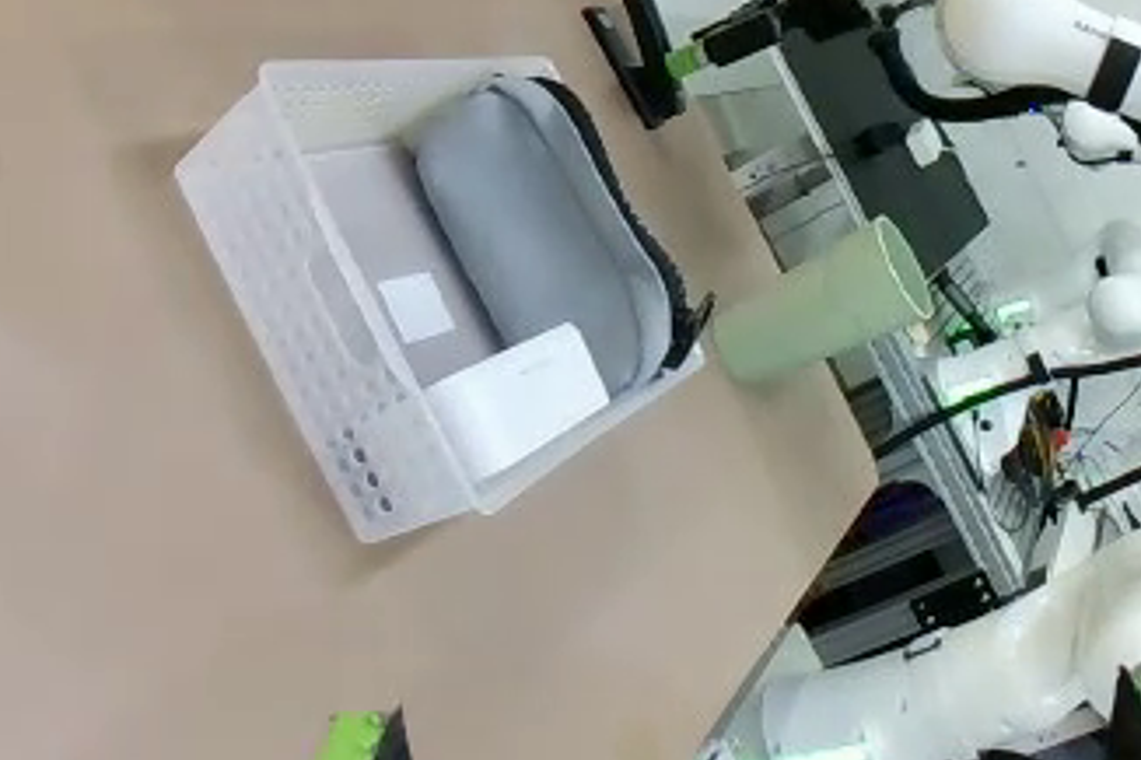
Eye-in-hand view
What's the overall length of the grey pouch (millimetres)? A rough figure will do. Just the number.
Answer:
184
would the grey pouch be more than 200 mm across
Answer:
no
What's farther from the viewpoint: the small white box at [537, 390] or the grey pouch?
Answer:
grey pouch
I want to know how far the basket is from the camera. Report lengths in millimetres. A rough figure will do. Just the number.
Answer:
510
